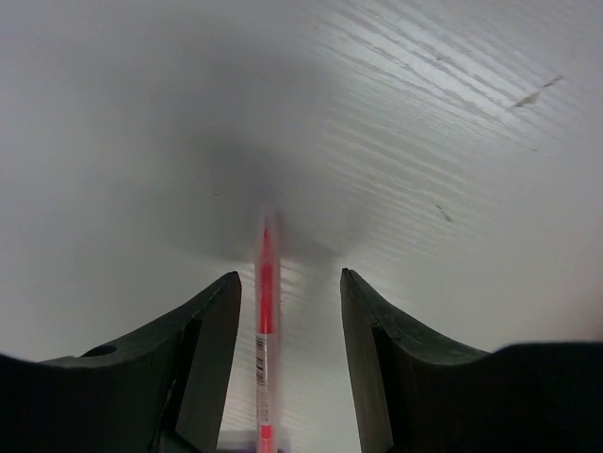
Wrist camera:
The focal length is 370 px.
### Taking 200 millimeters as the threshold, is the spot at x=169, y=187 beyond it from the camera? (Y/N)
N

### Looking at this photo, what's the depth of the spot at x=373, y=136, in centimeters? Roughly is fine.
15 centimeters or so.

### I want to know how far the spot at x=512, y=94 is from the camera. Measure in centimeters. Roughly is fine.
14 centimeters or so.

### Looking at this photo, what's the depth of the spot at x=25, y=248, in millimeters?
It's roughly 165 millimeters from the lens.

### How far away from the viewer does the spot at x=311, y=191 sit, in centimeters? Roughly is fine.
About 15 centimeters from the camera.

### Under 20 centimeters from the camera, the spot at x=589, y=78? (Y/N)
Y

